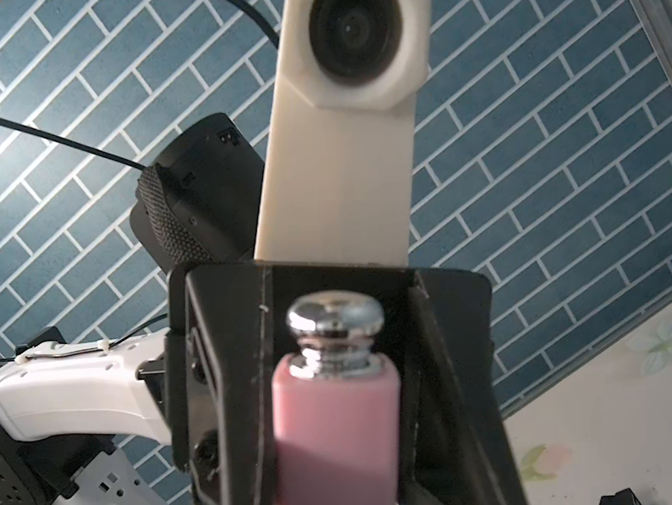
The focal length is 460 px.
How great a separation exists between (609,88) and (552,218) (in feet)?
0.556

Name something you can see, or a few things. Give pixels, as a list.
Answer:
- lipstick (334, 463)

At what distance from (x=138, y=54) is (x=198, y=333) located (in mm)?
627

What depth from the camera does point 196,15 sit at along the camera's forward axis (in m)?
0.628

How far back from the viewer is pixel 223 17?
2.070 feet

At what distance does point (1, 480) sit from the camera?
34.7cm

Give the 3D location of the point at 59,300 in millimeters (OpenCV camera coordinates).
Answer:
(-413, 69, 670)

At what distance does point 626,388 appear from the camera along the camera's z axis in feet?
1.812

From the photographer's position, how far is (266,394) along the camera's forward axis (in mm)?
87

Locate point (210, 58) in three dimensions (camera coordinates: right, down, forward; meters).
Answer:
(-0.166, -0.231, 0.636)

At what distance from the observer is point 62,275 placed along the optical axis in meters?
0.666

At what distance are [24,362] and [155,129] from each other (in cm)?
37.8

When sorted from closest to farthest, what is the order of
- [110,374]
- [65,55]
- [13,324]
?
[110,374] → [65,55] → [13,324]

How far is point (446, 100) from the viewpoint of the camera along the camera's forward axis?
658 mm

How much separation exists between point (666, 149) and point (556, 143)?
0.504 ft

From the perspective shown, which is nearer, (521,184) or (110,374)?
(110,374)

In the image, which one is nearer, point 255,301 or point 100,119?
point 255,301

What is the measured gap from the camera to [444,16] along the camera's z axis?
646 mm
